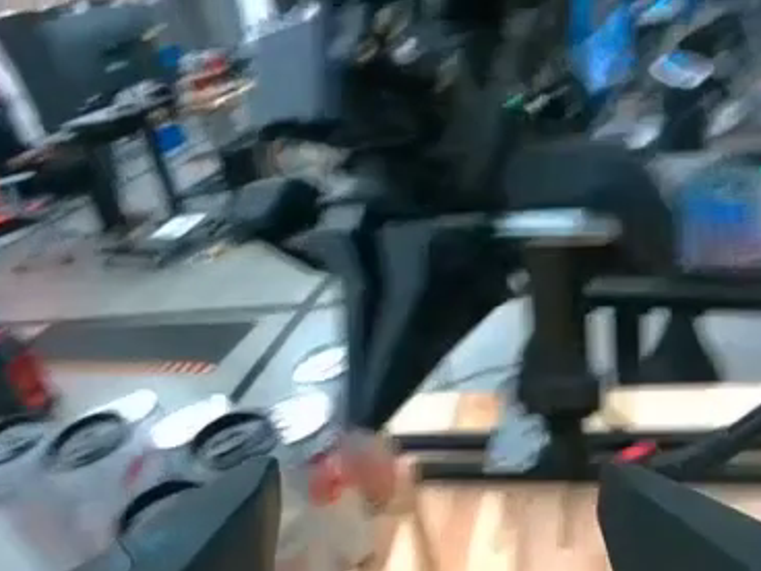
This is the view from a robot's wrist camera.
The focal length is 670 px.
Input: how far r the fingers from the can seen at (302, 414)
Output: approx 336 mm
